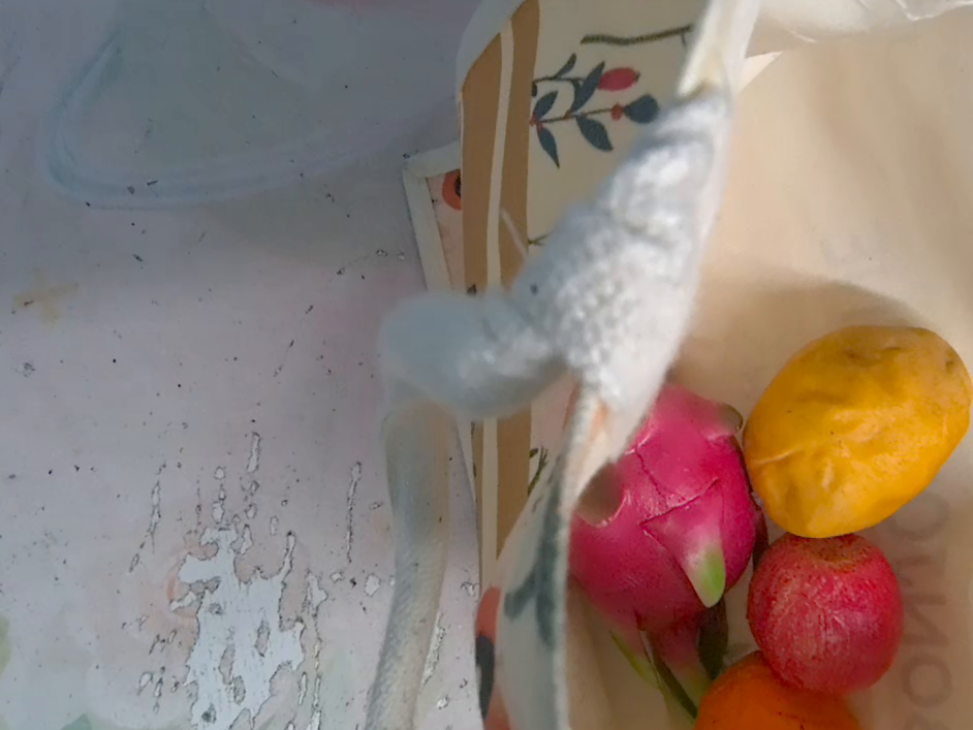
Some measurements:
Query: Is the yellow fruit @ (857, 424) to the right of the pink dragon fruit @ (657, 549) or to the left of it, in the image?
Result: Right
Query: Which is it in the photo: is the pink dragon fruit @ (657, 549) up or down from the yellow fruit @ (857, 424)?
Result: Down
